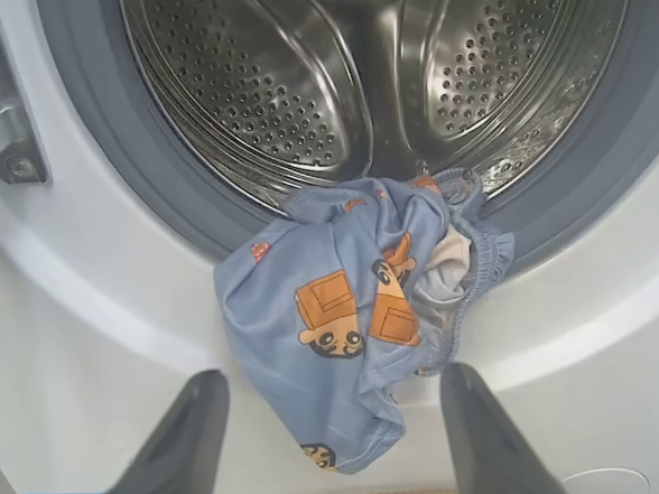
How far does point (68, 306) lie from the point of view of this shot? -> 314 mm
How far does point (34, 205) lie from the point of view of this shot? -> 297 mm
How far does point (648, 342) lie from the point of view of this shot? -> 350 mm
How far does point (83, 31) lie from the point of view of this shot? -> 255 mm
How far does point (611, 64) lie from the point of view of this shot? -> 310 mm
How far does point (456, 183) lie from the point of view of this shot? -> 369 mm
